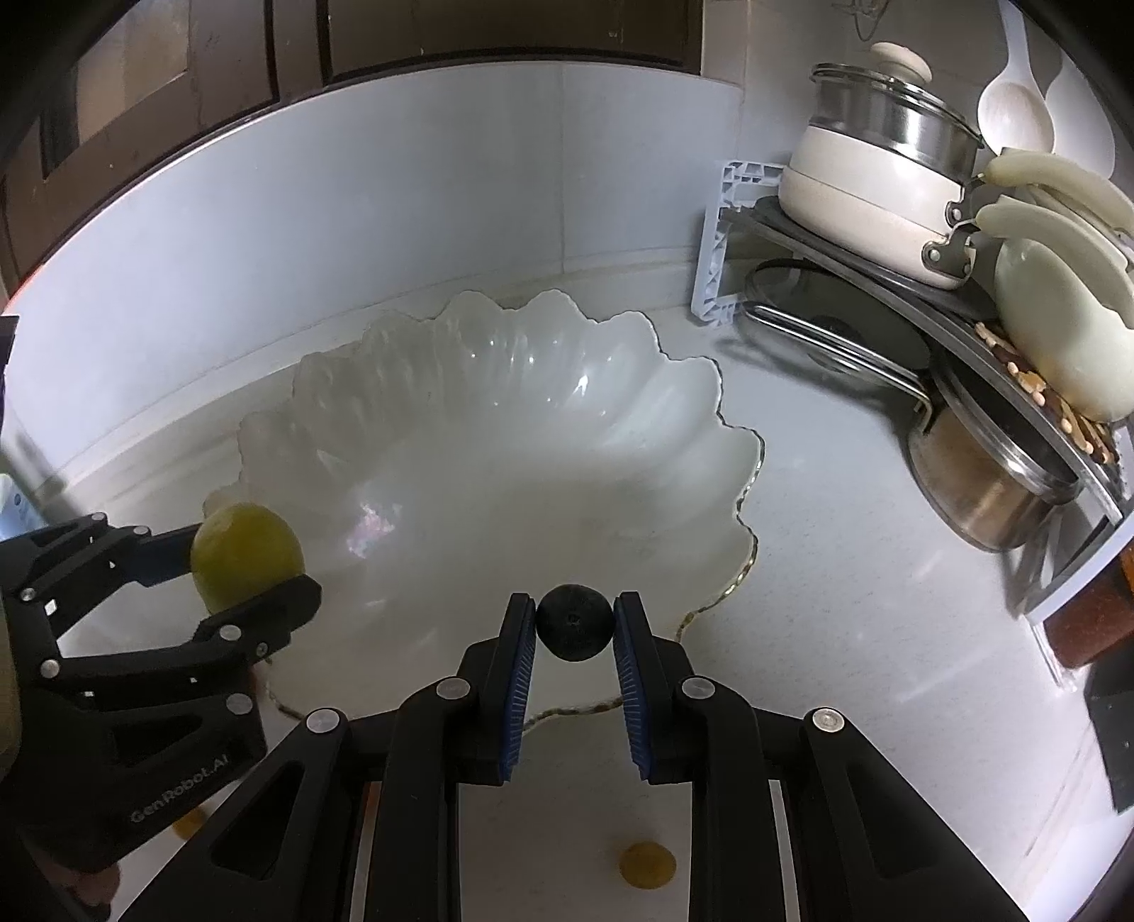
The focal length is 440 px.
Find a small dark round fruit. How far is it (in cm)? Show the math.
Pixel: (575, 623)
Endpoints: (550, 590), (599, 653)
Size in the image = √((599 − 550)² + (653 − 590)²) = 80 px
True size ≈ 2.2 cm
Distance from the camera = focal length × true size / size in the image = 440 × 2.2 / 80 = 12.1 cm
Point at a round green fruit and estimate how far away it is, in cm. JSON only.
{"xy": [245, 554], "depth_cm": 11.4}
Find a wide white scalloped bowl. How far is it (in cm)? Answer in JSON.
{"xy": [497, 440], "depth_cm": 27.8}
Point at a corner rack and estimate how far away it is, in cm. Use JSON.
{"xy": [887, 284], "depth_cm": 20.7}
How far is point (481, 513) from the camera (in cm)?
24.4
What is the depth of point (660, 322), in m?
0.396
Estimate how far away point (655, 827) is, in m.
0.144
